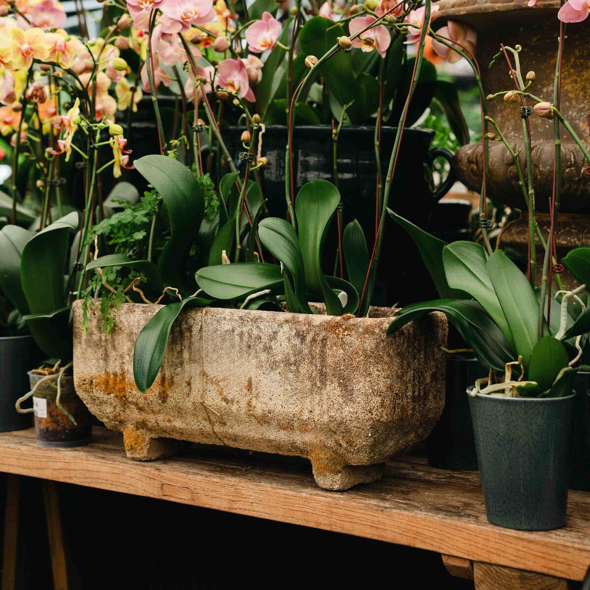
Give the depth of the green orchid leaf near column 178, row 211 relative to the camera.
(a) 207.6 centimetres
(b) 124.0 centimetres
b
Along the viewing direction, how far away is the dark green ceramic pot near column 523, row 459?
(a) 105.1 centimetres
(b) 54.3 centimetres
a
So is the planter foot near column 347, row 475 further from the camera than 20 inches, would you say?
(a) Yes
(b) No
a
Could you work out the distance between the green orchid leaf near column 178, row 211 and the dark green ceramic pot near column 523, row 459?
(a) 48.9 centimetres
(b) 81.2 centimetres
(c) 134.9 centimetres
a
